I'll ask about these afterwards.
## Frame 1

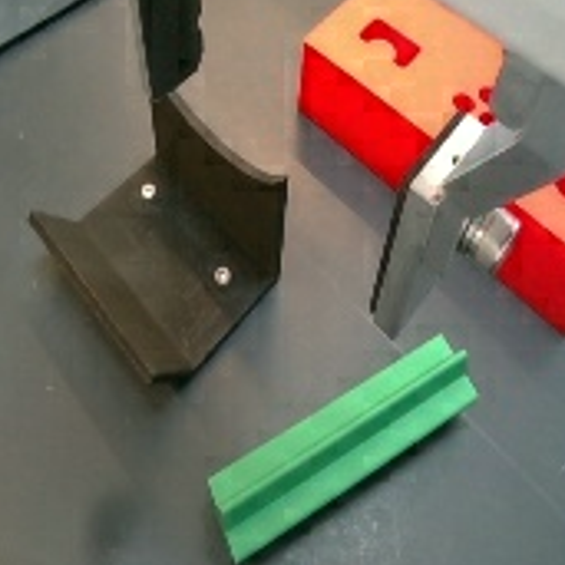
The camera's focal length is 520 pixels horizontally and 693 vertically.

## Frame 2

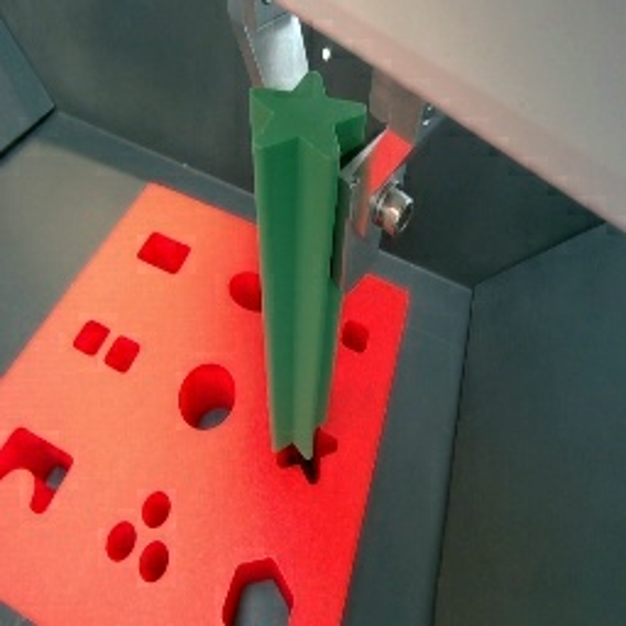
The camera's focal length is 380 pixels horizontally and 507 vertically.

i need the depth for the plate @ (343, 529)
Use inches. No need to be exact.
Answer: Along the camera's viewing axis, the plate @ (343, 529) is 8 inches out.
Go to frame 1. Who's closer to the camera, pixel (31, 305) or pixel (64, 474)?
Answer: Comparing pixel (31, 305) with pixel (64, 474), the nearer to the camera is pixel (64, 474).
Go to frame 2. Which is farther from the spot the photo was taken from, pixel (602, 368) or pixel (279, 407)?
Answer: For pixel (602, 368) versus pixel (279, 407), the deeper object is pixel (602, 368).
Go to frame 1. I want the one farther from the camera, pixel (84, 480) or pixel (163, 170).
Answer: Between pixel (84, 480) and pixel (163, 170), the more distant from the lens is pixel (163, 170).
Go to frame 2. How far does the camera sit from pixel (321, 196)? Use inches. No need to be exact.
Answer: Pixel (321, 196) appears at a camera distance of 5 inches.
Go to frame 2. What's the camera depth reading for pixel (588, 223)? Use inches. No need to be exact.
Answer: From where the picture was taken, pixel (588, 223) is about 12 inches away.
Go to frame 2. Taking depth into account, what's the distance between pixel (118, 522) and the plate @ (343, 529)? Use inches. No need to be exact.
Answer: A straight line from pixel (118, 522) to the plate @ (343, 529) would be 5 inches long.
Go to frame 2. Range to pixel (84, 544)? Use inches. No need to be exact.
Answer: Looking through the camera, pixel (84, 544) is about 8 inches away.
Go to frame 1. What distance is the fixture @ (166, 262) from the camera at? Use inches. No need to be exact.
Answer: The fixture @ (166, 262) has a depth from the camera of 13 inches.
